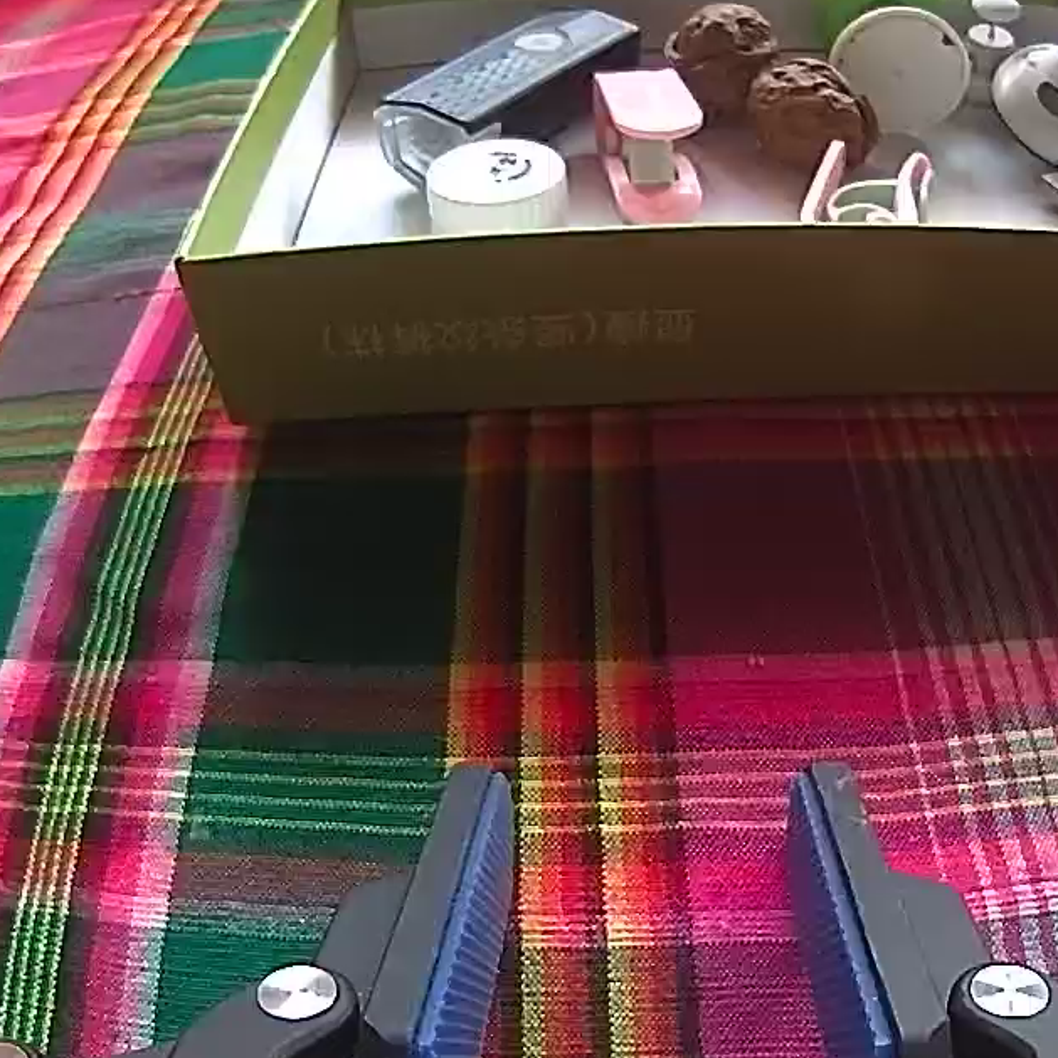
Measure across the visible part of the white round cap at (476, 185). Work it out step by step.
True span ≈ 2.6 cm
Edge pixels: (426, 188), (565, 180)
Span in pixels = √((565 - 426)² + (188 - 180)²) = 139 px
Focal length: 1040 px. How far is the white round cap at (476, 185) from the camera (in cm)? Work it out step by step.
Distance = focal length · true span / span in pixels = 1040 · 2.6 / 139 = 19.5 cm
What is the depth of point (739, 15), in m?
0.216
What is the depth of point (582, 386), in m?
0.167
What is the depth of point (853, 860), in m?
0.096
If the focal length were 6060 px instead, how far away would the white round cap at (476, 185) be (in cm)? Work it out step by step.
Distance = focal length · true span / span in pixels = 6060 · 2.6 / 139 = 113.4 cm
